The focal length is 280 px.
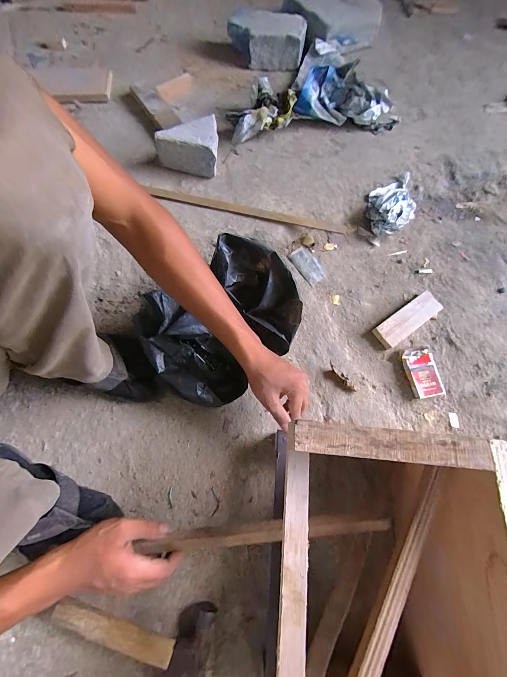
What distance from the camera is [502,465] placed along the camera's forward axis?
27.2 cm

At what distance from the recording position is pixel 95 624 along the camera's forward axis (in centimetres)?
37.0

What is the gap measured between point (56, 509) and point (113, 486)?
0.081 meters

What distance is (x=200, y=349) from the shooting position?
515 mm

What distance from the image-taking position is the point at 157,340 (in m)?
0.455

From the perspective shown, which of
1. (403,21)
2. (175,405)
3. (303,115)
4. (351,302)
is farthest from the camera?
(403,21)

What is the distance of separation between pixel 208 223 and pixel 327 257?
0.272m

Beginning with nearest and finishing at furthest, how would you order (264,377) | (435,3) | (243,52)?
(264,377), (243,52), (435,3)

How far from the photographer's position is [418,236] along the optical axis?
2.152 feet

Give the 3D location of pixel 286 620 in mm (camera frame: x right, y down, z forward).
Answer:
(32, 271, 267)

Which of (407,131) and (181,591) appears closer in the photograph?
(181,591)

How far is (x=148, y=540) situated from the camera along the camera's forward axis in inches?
14.07

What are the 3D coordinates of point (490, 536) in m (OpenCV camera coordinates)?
(0.234, 0.196, 0.275)

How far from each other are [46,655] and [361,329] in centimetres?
70.6

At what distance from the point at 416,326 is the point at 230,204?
463 millimetres

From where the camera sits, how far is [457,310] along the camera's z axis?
1.940 feet

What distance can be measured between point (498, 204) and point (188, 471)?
0.948m

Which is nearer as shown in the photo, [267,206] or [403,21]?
[267,206]

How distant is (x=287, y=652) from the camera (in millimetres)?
258

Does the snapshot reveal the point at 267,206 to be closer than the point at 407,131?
Yes

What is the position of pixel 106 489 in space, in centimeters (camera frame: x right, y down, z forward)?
(-23.8, 24.5, 45.1)

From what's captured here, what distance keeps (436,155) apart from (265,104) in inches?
17.73

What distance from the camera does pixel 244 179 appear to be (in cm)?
64.3
